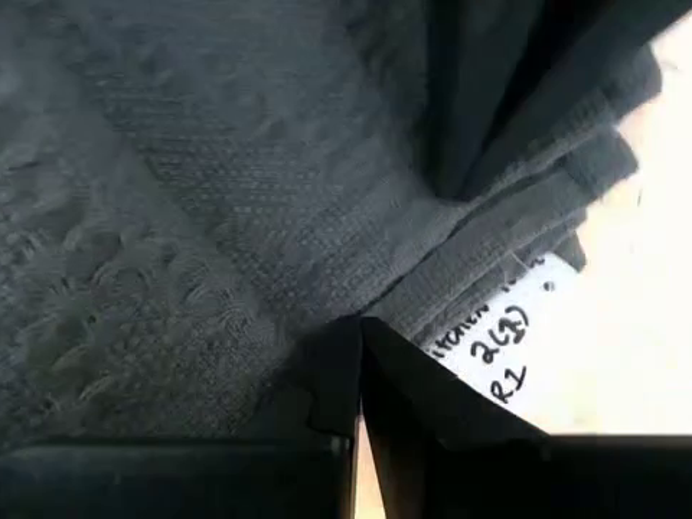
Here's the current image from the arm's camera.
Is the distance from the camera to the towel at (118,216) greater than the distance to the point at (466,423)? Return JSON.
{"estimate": true}
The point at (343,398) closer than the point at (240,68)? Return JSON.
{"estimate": true}
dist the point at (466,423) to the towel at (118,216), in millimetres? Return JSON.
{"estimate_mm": 81}
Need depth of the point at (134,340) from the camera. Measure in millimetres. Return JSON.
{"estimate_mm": 100}
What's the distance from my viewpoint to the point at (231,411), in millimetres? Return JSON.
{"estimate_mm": 105}
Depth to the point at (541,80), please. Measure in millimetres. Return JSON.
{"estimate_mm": 102}
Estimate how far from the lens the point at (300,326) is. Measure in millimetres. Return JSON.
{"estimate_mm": 114}
